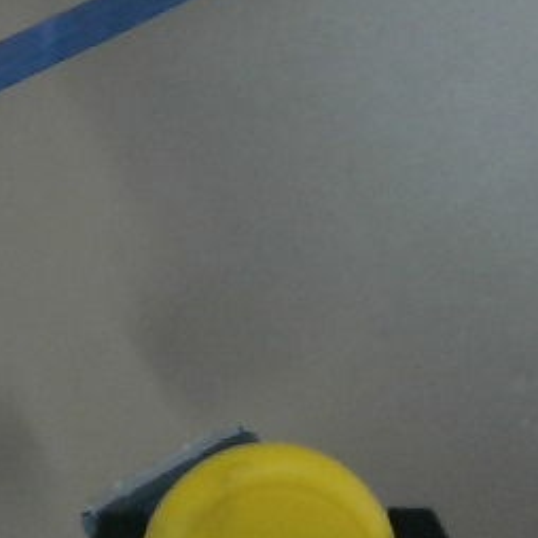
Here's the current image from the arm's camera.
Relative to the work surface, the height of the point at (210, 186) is 0.0 centimetres.
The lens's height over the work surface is 22.9 centimetres.
